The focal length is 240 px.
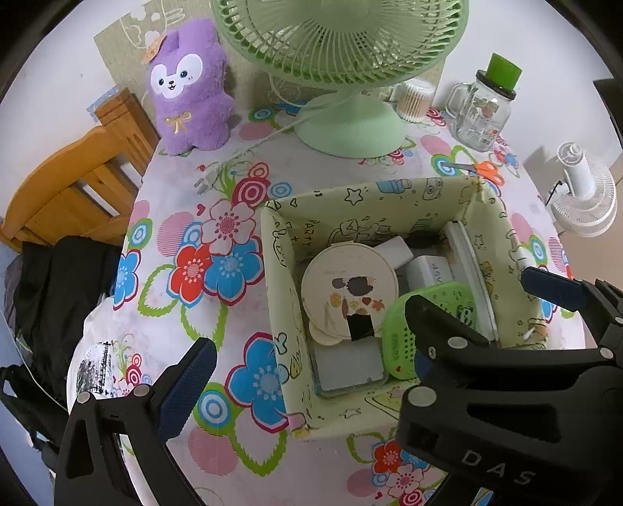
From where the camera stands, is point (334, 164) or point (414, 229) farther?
point (334, 164)

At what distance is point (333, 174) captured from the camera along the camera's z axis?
0.935ft

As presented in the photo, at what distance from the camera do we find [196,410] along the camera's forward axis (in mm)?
192

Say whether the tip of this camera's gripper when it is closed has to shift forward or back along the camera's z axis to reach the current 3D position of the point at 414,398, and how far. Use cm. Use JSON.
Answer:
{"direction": "back", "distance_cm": 7.9}

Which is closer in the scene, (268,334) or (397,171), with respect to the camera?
(268,334)

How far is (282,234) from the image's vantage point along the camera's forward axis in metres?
0.168

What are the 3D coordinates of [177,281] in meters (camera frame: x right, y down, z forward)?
(-0.156, 0.011, 0.242)

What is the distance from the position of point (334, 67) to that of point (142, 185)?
33.8 centimetres

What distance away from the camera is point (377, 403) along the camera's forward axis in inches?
5.05

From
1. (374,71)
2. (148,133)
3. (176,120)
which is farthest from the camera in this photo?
(148,133)

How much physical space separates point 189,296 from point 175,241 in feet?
0.259

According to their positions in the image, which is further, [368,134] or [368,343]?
[368,134]

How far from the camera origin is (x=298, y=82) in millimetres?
188

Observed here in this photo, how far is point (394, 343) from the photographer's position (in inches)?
6.17

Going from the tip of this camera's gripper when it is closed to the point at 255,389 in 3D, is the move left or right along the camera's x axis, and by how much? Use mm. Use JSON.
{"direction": "left", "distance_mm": 55}

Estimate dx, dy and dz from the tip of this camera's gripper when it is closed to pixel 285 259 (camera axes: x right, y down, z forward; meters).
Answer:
(-0.019, -0.043, 0.029)

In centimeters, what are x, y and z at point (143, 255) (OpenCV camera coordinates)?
(-22.5, -2.1, 25.6)

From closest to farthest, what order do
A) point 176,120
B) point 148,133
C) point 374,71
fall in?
point 374,71 < point 176,120 < point 148,133

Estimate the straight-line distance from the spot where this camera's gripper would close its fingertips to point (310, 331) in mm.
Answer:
45

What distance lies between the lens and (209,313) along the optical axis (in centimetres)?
22.8

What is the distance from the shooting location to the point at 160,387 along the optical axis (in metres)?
0.069

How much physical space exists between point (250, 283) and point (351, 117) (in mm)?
268

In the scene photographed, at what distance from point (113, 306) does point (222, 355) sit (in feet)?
0.587

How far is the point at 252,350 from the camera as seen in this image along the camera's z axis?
21.4 cm

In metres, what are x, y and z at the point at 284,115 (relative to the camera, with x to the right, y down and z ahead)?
(-0.050, -0.264, 0.339)

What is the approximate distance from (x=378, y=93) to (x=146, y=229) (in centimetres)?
45.3

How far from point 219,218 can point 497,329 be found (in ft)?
1.050
